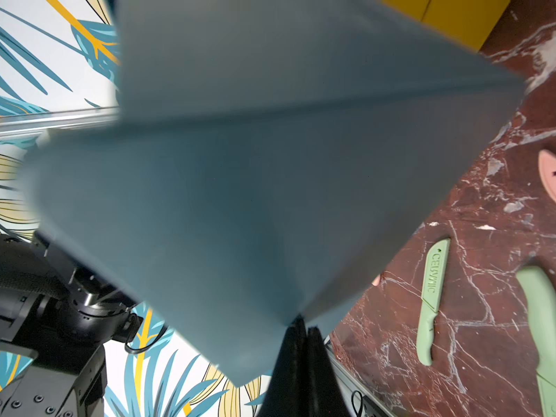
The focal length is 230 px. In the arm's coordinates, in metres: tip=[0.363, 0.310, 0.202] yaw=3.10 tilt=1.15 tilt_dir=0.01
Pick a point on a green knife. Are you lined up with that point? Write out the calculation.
Green knife: pixel (437, 255)
Going straight down, the gripper lands at: (552, 226)
Error right in the picture ≈ -0.064 m
Error up in the picture ≈ -0.073 m
Picture right, in the arm's axes = (cos(yaw), sin(yaw)) = (cos(3.10), sin(3.10)) = (-0.999, 0.042)
Picture up, in the arm's axes = (-sin(yaw), cos(yaw)) = (-0.042, -0.999)
Move = error right × picture right + error up × picture up = -0.064 × (-0.999, 0.042) + (-0.073) × (-0.042, -0.999) = (0.067, 0.070) m
Target = tip + move = (0.363, 0.310) + (0.067, 0.070) = (0.430, 0.380) m
Distance to move = √(0.067² + 0.070²) = 0.097 m
Lined up (within 0.02 m)? 0.097 ≥ 0.02, so no
